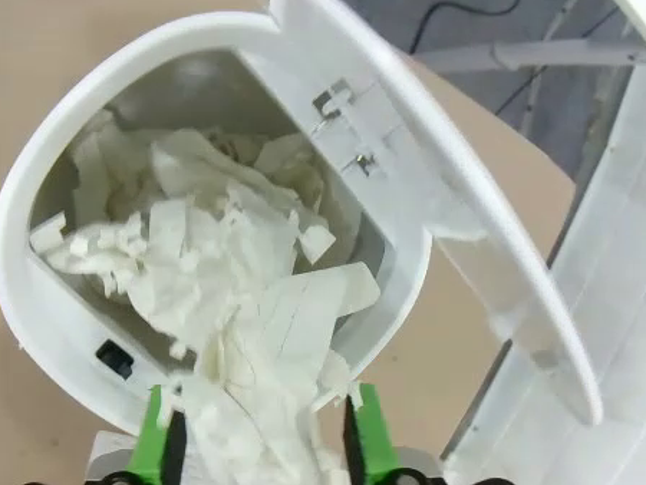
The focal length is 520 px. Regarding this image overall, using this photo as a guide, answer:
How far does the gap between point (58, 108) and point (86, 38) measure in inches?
5.49

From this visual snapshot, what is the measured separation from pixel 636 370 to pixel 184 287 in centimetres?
136.4

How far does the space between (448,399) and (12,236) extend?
0.342 metres

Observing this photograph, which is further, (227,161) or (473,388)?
(473,388)

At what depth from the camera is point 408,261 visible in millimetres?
179

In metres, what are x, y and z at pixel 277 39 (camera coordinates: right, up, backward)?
(-0.012, 0.057, -0.140)

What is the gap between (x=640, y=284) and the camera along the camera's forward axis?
4.086 ft

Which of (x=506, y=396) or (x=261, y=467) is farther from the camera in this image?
(x=506, y=396)

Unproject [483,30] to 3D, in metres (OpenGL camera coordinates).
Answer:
(0.436, 0.587, -1.315)

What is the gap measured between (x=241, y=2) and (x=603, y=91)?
1.663 meters

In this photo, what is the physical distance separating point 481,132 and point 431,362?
0.549 ft

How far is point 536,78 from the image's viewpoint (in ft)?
4.657

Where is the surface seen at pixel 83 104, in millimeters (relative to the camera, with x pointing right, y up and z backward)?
(-64, 39, -128)

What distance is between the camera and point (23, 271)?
13.5 cm

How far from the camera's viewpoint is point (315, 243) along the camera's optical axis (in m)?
0.195

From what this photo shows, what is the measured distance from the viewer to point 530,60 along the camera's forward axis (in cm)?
77.8

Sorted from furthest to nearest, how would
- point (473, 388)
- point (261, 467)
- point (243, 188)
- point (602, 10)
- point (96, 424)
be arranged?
point (602, 10)
point (473, 388)
point (96, 424)
point (243, 188)
point (261, 467)

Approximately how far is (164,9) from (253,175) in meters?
0.124

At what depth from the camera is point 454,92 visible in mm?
324

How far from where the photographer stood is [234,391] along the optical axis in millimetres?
130

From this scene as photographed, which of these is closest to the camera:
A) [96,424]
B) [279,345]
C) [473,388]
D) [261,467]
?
[261,467]

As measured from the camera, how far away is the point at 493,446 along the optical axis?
4.773 ft
